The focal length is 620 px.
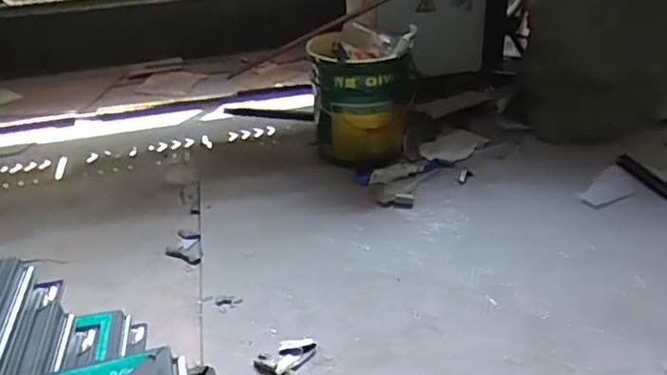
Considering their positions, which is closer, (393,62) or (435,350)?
(435,350)

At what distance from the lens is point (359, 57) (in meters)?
1.60

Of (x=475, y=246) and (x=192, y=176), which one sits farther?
(x=192, y=176)

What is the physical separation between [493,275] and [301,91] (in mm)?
1174

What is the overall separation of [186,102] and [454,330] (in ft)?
4.93

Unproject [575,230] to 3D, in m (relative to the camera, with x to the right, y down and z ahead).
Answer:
(0.561, 0.100, 1.427)

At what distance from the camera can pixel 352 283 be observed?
1.36 metres

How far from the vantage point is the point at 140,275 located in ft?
4.66

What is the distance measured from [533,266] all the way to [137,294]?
88.1 cm

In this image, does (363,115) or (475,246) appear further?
(363,115)

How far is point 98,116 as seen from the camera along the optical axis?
2363mm

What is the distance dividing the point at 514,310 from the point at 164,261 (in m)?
0.81

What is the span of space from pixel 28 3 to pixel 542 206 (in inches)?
74.62

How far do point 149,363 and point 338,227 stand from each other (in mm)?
1152

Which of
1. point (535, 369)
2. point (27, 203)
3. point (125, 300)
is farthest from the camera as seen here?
point (27, 203)

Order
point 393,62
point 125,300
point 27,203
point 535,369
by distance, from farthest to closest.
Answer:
point 27,203
point 393,62
point 125,300
point 535,369

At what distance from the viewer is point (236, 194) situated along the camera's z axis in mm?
1723

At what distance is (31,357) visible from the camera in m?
0.57

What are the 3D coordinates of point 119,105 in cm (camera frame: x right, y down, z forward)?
(-83.5, -32.0, 239.9)

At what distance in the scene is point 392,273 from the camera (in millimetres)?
1371

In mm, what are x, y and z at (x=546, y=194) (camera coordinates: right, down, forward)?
(555, 19, 1601)

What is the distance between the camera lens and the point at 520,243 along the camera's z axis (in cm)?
139.2

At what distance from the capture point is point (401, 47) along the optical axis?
1522 millimetres
